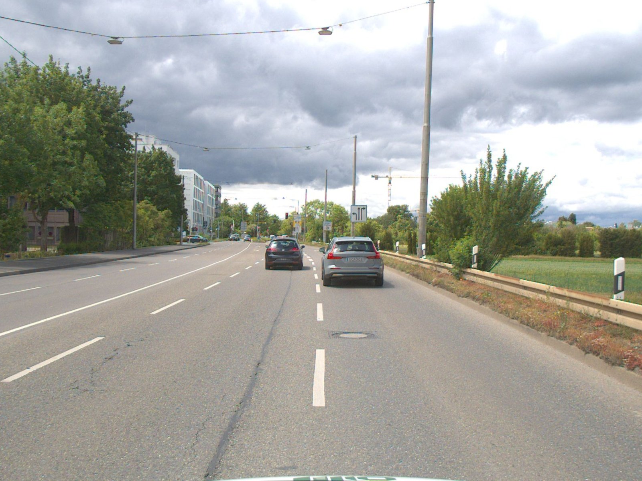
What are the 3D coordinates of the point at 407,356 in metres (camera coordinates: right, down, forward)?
(1.11, 1.42, 8.33)

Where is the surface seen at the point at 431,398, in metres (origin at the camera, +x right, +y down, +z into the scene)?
(1.07, 1.46, 6.28)

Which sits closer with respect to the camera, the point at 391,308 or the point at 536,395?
the point at 536,395

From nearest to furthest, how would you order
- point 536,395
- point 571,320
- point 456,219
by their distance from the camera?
point 536,395 < point 571,320 < point 456,219

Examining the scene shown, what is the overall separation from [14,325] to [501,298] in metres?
8.97

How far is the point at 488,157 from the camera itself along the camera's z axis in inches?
683

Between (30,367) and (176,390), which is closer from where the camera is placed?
(176,390)

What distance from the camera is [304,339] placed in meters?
9.65

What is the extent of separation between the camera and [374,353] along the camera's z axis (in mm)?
8579

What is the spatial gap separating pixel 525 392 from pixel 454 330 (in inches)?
158

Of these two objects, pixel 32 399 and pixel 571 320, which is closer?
pixel 32 399

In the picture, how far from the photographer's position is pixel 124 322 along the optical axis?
11105mm

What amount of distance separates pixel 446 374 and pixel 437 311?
6063 mm

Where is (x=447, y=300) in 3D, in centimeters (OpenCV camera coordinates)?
(303, 136, 1557)

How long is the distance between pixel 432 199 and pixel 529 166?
14.6ft

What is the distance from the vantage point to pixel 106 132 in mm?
53347

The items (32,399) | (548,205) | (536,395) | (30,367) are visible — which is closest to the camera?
(32,399)

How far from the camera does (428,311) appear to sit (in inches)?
520

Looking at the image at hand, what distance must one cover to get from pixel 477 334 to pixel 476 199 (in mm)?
9090

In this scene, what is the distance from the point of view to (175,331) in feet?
33.9

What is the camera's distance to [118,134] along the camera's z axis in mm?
55648

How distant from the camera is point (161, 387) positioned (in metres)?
6.54

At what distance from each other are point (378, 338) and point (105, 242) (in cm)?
4855
